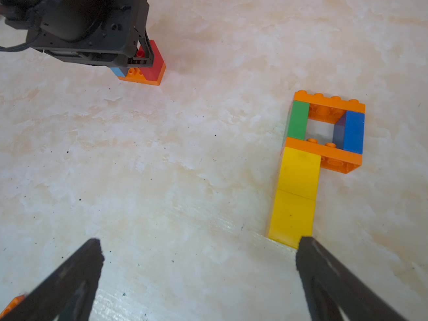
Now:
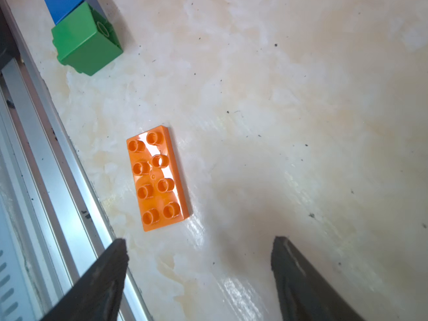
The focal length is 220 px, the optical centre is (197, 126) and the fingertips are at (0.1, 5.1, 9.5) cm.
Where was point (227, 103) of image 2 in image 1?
[61, 251]
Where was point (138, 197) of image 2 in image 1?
out of view
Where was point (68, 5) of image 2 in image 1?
out of view
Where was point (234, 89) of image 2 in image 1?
[63, 240]
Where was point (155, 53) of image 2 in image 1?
[4, 242]
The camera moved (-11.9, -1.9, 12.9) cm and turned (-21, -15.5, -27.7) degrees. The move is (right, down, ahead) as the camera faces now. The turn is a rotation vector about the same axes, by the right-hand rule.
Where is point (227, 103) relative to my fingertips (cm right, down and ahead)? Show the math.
Match in image 1: (61, 251)
Lens distortion: small
Without the rotation = (61, 251) rotated by (21, 15.5, 27.7) degrees = (122, 105)
Shift in x = 122 - 227 = -105 px
Pixels from centre = 122 - 197 = -75 px
Depth = (focal length * move right - pixels from centre * move ahead) / shift = (220 * (-11.9) - (-75) * 12.9) / (-105) = (-2618 - (-967.5)) / (-105) = -1650.5 / (-105) = 15.7 cm
Right of the camera = (x - centre x) * depth / focal length = (227 - 197) * 15.7 / 220 = 2.1 cm
Down from the camera = (y - centre y) * depth / focal length = (103 - 126) * 15.7 / 220 = -1.6 cm
Offset = (right, down, depth) - fingertips = (2.1, -1.6, 15.7) - (0.1, 5.1, 9.5) = (2.0, -6.7, 6.2) cm
Would closing now pinch that exact spot? no
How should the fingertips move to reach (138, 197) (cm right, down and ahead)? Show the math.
Match in image 1: out of view, so can't triangulate
Depth by eye ~ 15.2 cm
Right of the camera ~ -4.1 cm
Down from the camera ~ 4.6 cm
Offset = (right, down, depth) - fingertips = (-4.1, 4.6, 15.2) - (0.1, 5.1, 9.5) = (-4.2, -0.5, 5.7) cm
Would closing now pinch that exact spot? no
